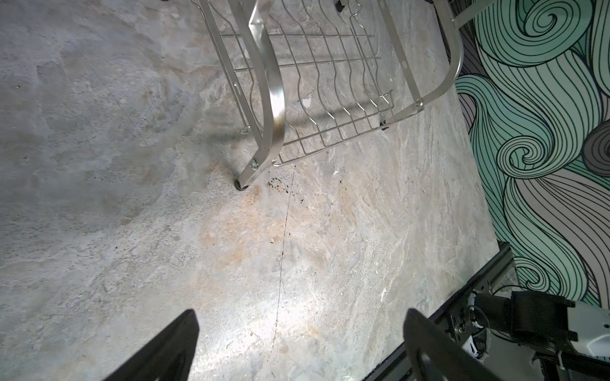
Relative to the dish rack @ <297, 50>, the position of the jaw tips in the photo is lower.
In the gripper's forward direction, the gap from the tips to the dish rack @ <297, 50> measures 341 mm.
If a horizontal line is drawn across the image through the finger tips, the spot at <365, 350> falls below it.
